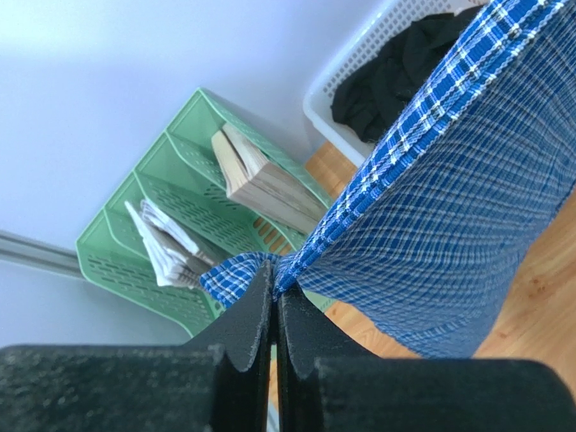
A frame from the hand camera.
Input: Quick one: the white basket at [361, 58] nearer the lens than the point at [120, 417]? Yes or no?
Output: No.
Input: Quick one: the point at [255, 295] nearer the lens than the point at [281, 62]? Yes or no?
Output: Yes.
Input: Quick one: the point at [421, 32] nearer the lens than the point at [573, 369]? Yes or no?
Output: No.
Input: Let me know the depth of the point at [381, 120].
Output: 69.5 centimeters.
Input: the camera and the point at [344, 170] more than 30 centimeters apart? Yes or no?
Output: Yes.
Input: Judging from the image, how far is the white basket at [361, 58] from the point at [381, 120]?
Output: 11.2 centimeters.
